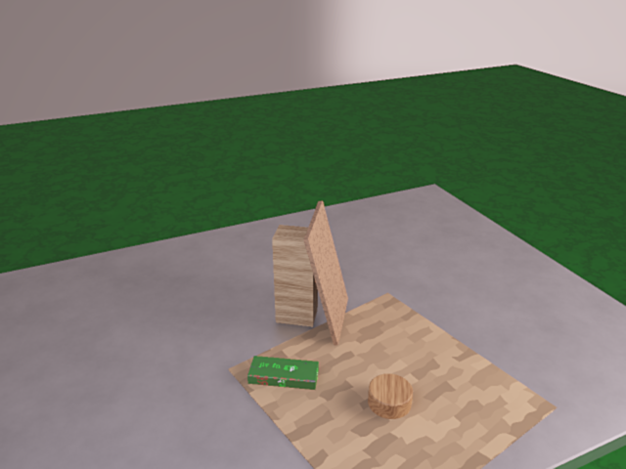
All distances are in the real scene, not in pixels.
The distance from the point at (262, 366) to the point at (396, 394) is 17.7cm.
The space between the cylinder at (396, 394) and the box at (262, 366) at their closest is 6.8cm.
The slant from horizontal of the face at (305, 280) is 90°.
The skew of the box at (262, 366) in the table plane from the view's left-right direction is 7°.
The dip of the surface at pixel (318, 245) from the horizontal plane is 76°.
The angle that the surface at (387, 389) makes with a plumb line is 90°.
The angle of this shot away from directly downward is 60°.
